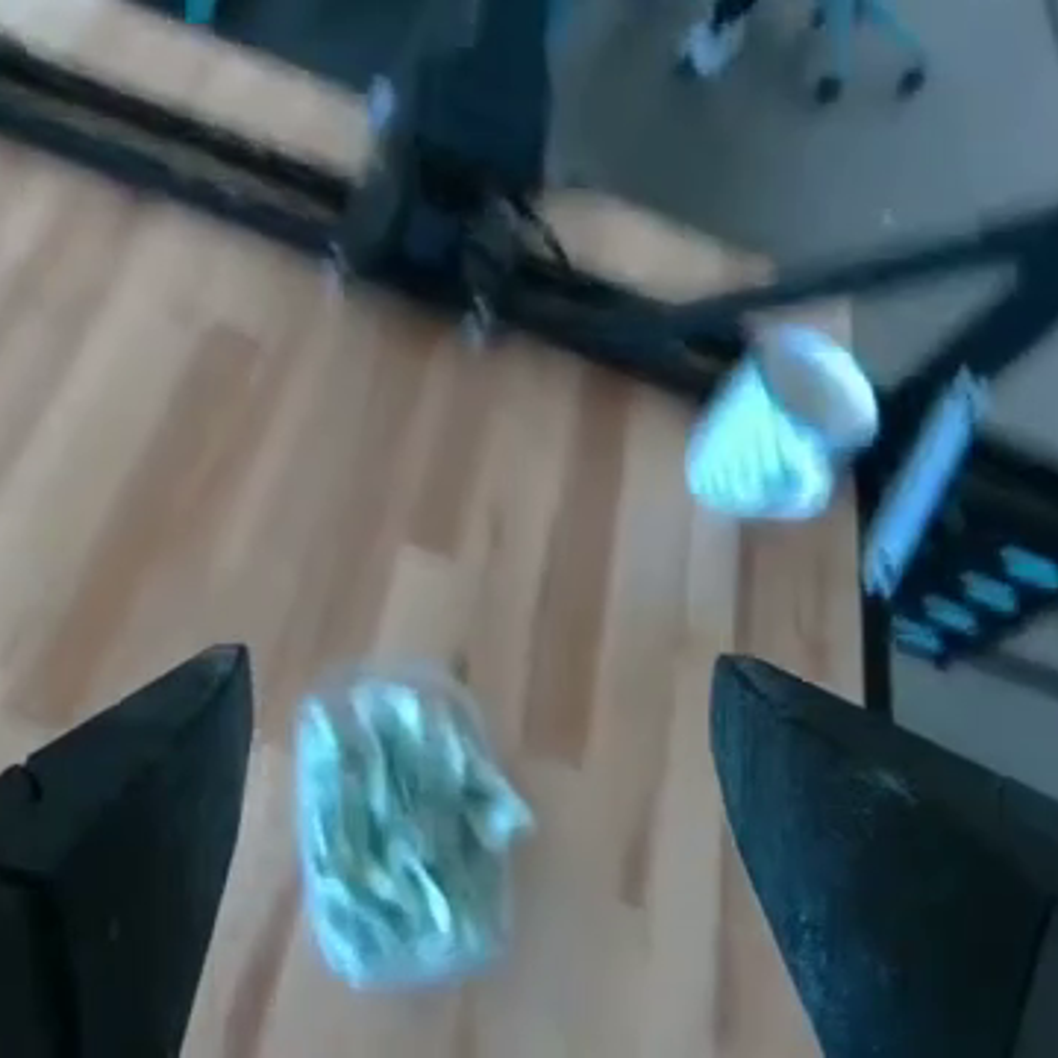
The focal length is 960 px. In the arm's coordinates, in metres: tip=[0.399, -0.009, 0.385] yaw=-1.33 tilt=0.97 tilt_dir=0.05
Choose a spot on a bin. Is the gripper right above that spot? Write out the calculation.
Bin: pixel (398, 824)
Where the gripper would land: below the image
Error right in the image: about 0.075 m
Error up in the image: about 0.095 m
Image right, in the arm's axes = (cos(yaw), sin(yaw)) = (cos(-1.33), sin(-1.33)) = (0.238, -0.971)
Image up, in the arm's axes = (-sin(yaw), cos(yaw)) = (0.971, 0.238)
Move = error right * image right + error up * image up = 0.075 * (0.238, -0.971) + 0.095 * (0.971, 0.238) = (0.110, -0.050) m
Goal = tip + move = (0.399, -0.009) + (0.110, -0.050) = (0.509, -0.059) m
Length of the move = sqrt(0.110^2 + (-0.050)^2) = 0.121 m
Lined up (within 0.02 m)? 0.121 >= 0.02, so no
